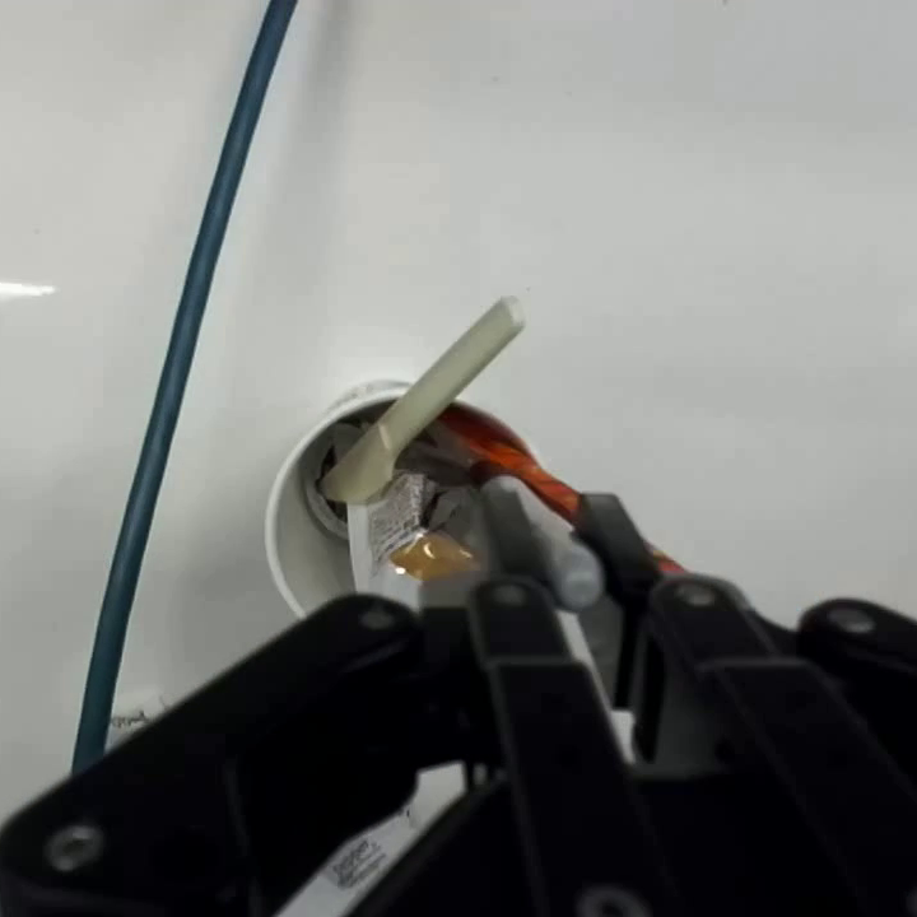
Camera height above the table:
0.383 m
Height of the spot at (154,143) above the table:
0.000 m
